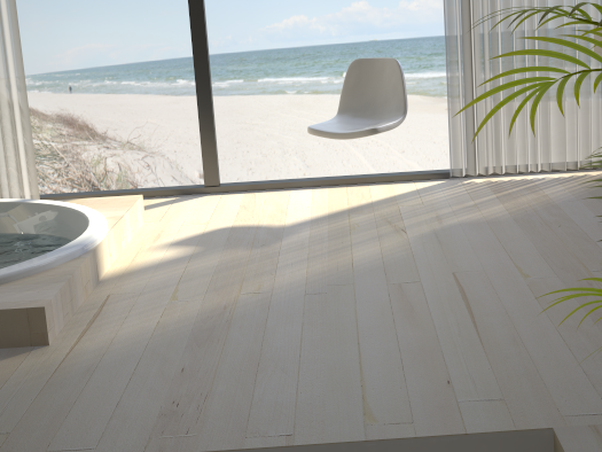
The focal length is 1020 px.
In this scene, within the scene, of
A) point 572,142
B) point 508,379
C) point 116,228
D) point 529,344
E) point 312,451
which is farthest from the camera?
point 572,142

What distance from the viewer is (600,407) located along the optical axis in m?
2.44

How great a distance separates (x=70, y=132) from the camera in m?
15.0

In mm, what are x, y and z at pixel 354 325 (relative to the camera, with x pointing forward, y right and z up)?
(3163, 169, -307)

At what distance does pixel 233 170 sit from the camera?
15670 mm

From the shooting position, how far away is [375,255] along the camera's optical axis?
3927mm

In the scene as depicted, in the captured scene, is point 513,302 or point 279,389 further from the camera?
point 513,302

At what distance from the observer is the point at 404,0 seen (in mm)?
14993

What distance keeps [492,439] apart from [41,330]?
1501mm

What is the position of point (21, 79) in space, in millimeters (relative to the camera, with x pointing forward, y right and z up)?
(5110, -1384, 728)

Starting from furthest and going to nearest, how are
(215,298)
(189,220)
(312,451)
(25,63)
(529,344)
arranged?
(25,63), (189,220), (215,298), (529,344), (312,451)

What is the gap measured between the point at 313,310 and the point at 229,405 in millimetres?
750

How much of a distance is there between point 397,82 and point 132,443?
2.73m

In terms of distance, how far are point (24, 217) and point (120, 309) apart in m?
1.32

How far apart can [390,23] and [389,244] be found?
1151cm

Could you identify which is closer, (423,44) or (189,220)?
(189,220)

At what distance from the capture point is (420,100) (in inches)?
603

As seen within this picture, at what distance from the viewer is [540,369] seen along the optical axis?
8.86ft

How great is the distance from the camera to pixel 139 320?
3370mm

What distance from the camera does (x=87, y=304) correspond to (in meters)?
3.59

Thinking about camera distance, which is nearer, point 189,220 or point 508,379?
point 508,379

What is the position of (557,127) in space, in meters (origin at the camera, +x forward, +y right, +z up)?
(5.08, 1.31, 0.50)

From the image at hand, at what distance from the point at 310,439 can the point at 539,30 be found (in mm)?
3197
